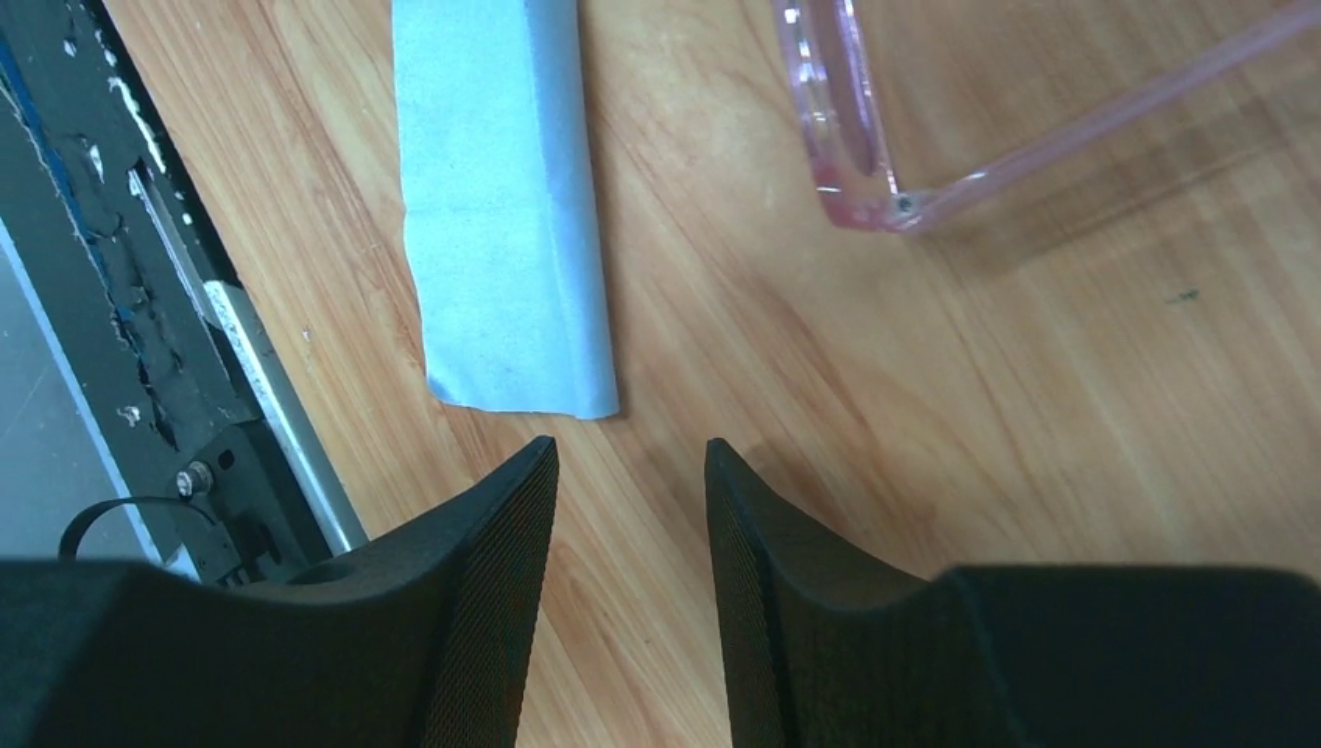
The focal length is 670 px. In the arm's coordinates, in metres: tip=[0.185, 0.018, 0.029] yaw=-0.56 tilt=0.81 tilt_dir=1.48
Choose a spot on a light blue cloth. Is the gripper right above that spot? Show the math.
Light blue cloth: at (502, 240)
Spot straight below the gripper: (666, 436)
Gap right in the picture ≈ -0.047 m
Gap up in the picture ≈ 0.048 m
Picture right, in the arm's axes = (cos(yaw), sin(yaw)) = (cos(-0.56), sin(-0.56)) = (0.847, -0.531)
Picture up, in the arm's axes = (-sin(yaw), cos(yaw)) = (0.531, 0.847)
Move = gap right · picture right + gap up · picture up = -0.047 · (0.847, -0.531) + 0.048 · (0.531, 0.847) = (-0.014, 0.066) m
Goal = tip + move = (0.185, 0.018) + (-0.014, 0.066) = (0.171, 0.084) m
Length of the move = √((-0.014)² + 0.066²) = 0.067 m
Lined up (within 0.02 m)? 0.067 ≥ 0.02, so no
